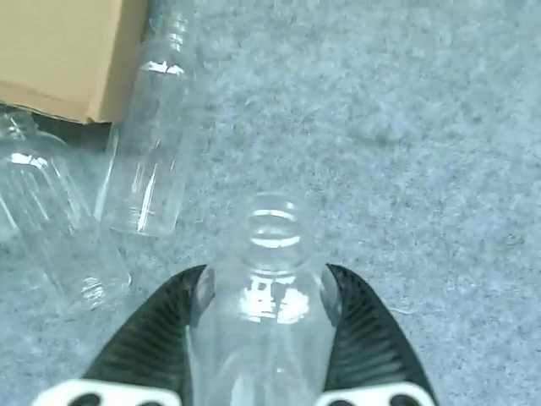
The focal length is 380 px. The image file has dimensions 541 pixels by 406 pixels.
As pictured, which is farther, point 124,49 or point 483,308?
point 483,308

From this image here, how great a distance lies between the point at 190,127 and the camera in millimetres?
219

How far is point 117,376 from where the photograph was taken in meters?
0.077

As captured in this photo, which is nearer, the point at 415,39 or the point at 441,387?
the point at 415,39

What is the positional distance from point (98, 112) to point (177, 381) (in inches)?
5.37

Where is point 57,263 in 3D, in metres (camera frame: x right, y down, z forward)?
(-0.135, 0.036, 0.232)

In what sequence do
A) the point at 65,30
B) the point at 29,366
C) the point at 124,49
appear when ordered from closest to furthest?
the point at 124,49
the point at 65,30
the point at 29,366

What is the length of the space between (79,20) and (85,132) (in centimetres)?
5.9

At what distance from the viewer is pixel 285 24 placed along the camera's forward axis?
0.686 ft

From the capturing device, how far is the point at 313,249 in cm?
23.5

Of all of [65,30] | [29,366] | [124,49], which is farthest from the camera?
[29,366]

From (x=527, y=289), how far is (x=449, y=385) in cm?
8.3

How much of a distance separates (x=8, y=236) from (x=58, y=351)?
79mm

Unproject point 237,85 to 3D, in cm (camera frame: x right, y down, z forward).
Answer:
(-2.4, -6.7, 21.5)

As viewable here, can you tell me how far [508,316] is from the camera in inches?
9.90

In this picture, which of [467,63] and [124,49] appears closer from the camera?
[124,49]

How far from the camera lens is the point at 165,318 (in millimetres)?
97

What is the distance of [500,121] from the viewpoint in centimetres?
22.4

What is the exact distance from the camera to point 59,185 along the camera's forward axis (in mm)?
223

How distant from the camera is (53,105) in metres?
0.184

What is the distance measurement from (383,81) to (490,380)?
0.213 meters

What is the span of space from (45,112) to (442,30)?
209 millimetres

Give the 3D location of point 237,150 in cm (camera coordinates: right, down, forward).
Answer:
(-2.4, -3.1, 22.2)
